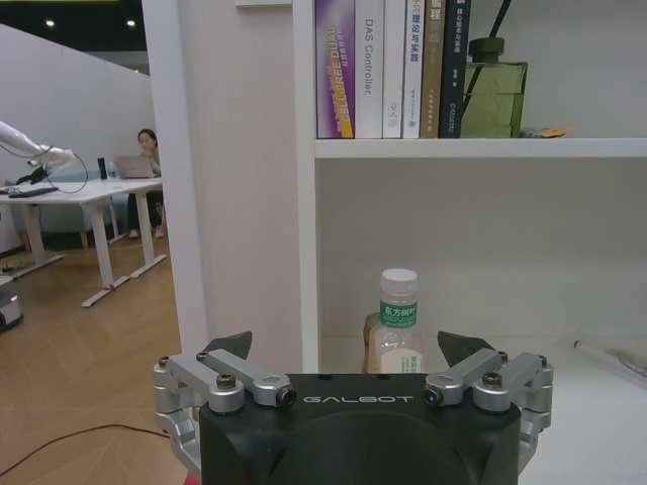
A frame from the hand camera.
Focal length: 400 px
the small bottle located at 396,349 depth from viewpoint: 433 millimeters
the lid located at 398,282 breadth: 38 millimeters
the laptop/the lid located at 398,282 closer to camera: the lid
